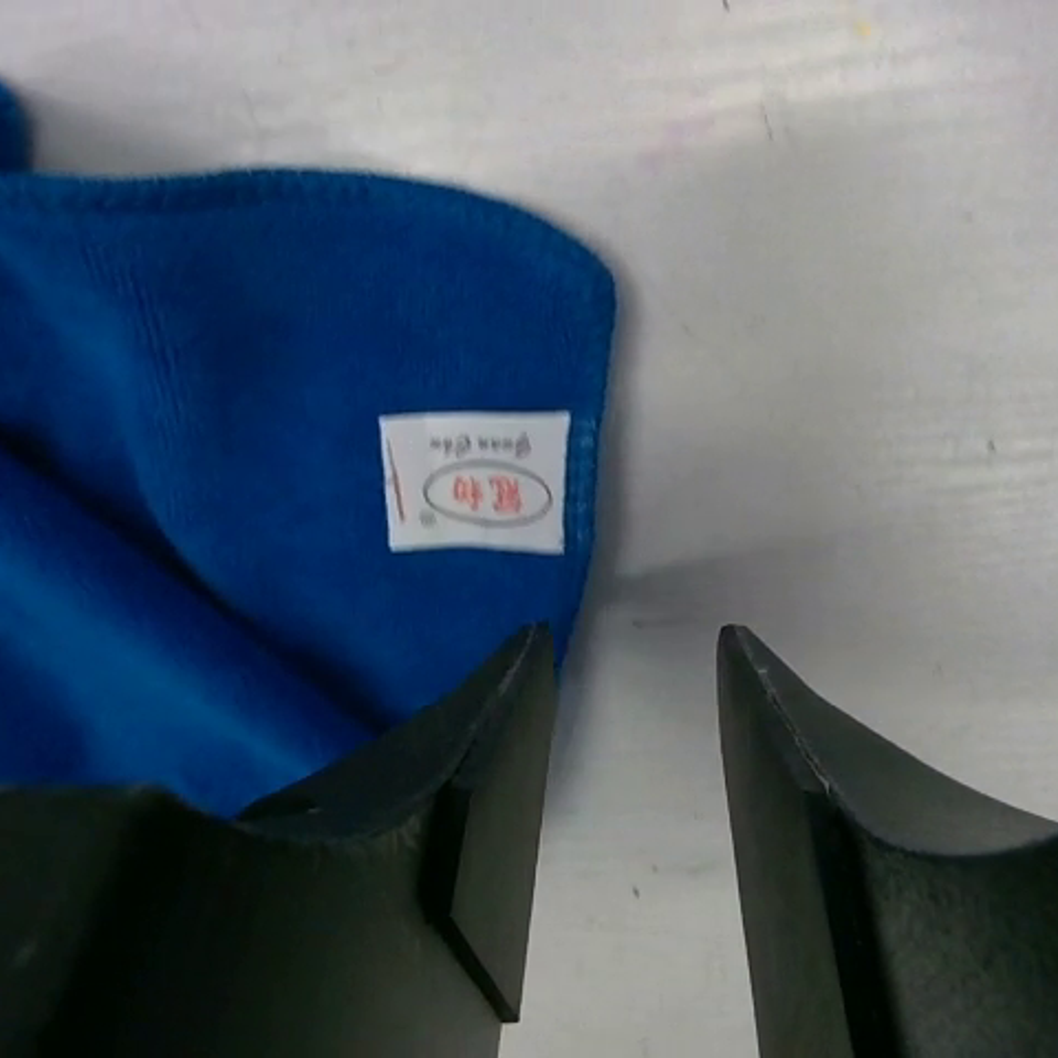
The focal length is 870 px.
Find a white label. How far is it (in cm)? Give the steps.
Pixel: (474, 479)
Opposite edges: (386, 482), (563, 482)
Apparent size = 563 - 386 = 177 px
Actual size: about 3.4 cm
Depth = focal length * actual size / apparent size = 870 * 3.4 / 177 = 16.7 cm
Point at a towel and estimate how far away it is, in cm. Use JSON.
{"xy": [258, 428], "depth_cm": 15.4}
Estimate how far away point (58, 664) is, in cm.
17.3
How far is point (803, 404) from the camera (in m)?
0.145
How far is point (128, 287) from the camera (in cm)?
13.6
